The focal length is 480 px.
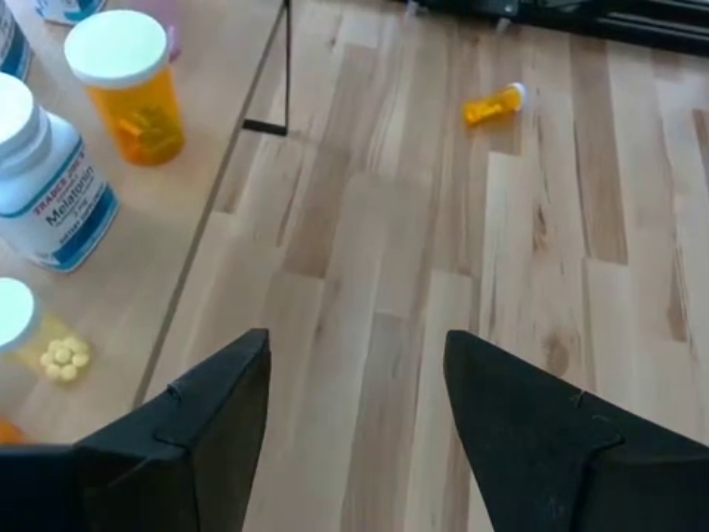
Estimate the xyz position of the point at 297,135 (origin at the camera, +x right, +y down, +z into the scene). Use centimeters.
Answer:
(-5.7, -12.9, 47.2)

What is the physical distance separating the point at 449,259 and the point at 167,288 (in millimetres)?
266

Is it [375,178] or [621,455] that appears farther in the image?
[375,178]

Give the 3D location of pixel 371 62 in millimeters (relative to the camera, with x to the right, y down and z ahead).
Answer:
(18, -223, 529)

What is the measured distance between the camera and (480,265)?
42.9cm

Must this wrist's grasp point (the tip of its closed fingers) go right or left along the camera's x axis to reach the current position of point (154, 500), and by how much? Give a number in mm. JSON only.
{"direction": "left", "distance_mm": 23}

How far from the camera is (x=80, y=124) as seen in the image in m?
0.262

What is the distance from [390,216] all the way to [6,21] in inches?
12.22

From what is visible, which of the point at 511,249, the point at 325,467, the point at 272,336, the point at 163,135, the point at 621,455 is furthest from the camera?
the point at 511,249

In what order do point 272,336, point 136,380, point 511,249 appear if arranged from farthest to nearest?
point 511,249, point 272,336, point 136,380

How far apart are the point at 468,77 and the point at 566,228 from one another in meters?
0.201

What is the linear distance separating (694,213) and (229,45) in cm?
45.7

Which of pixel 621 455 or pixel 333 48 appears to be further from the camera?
pixel 333 48

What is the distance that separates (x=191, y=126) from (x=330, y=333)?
7.51 inches

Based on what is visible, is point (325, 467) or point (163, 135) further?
point (325, 467)

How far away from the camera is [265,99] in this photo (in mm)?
488

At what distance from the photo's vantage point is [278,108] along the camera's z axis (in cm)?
48.5

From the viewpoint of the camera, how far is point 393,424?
1.179ft

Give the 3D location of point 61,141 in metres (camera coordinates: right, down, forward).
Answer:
(-0.120, -0.051, 0.188)

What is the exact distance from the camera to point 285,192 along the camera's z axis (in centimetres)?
44.0

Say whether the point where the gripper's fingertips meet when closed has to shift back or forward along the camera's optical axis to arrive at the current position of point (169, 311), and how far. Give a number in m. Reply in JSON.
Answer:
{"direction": "forward", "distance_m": 0.117}

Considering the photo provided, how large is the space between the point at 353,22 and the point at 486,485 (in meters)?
0.568

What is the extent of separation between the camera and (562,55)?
0.568m

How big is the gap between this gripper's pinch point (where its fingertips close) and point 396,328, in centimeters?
28.7

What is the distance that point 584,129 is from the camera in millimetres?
518

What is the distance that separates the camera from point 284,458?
0.339 metres

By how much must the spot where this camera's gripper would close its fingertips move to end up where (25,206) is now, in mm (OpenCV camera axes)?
(-134, -44, 72)
